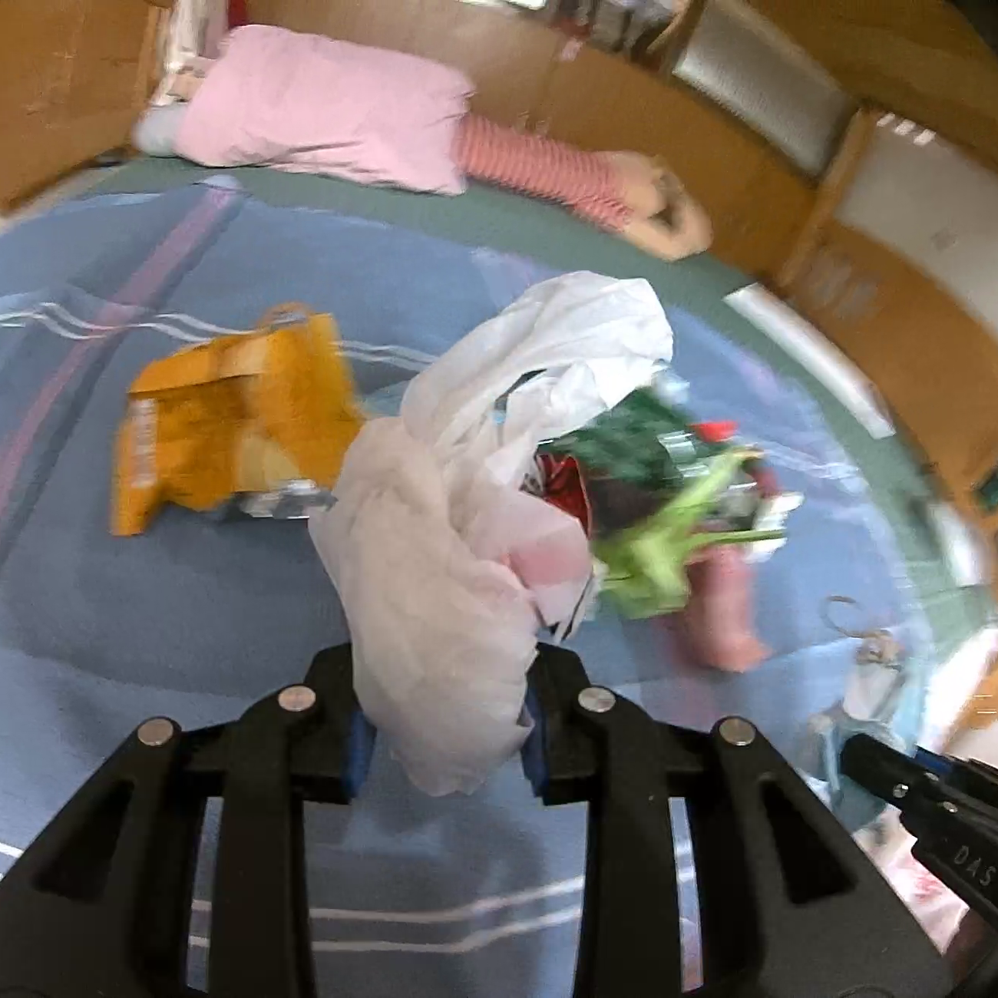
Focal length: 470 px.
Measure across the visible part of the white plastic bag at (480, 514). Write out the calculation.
Real size ~ 5.7 cm
Edge pixels: (345, 461), (588, 557)
Apparent size = sqrt((588 - 345)**2 + (557 - 461)**2) = 261 px
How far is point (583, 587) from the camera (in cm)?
10.2
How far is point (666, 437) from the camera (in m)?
0.209
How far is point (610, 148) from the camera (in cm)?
103.1
